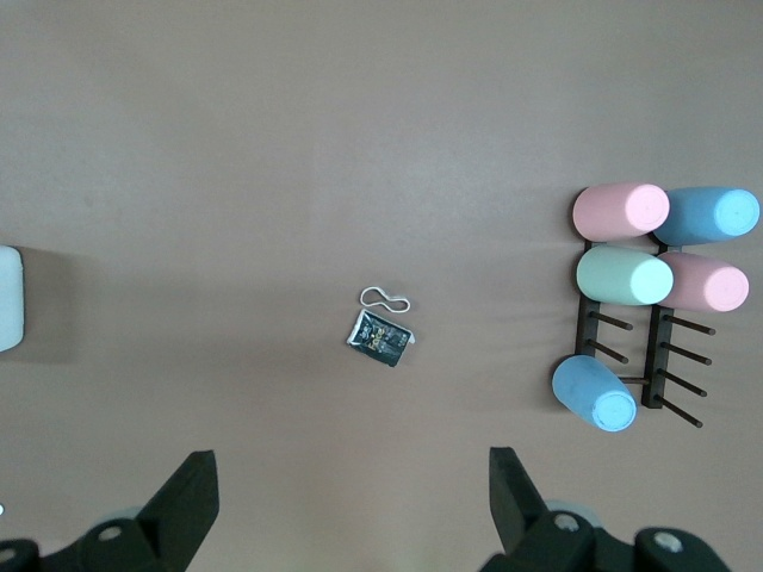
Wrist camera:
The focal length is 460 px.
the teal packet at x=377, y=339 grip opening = 7.3 centimeters
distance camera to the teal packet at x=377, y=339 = 63.1 centimeters
